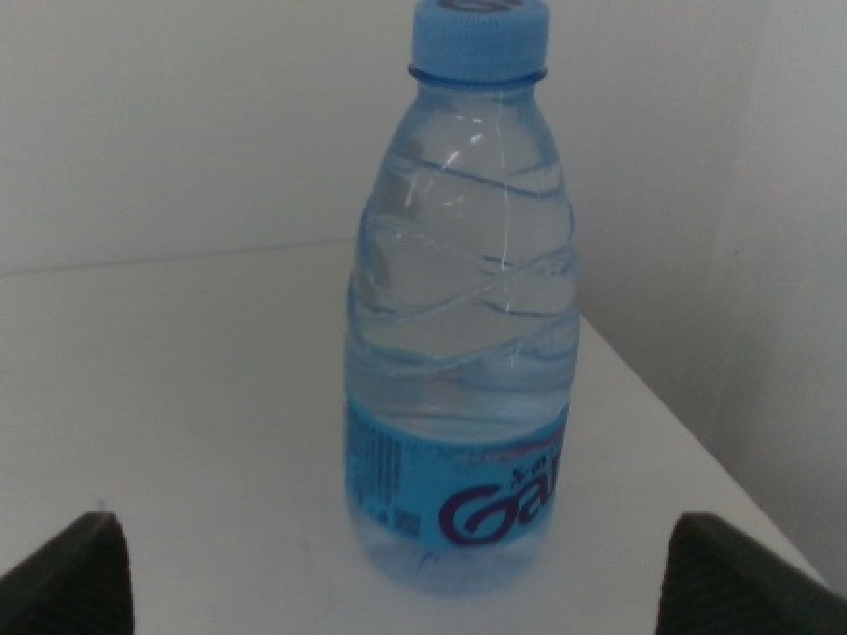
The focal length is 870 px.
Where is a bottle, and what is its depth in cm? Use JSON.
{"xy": [465, 331], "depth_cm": 21.9}
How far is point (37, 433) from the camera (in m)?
0.333
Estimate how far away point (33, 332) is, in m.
0.391
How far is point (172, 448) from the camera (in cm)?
32.7
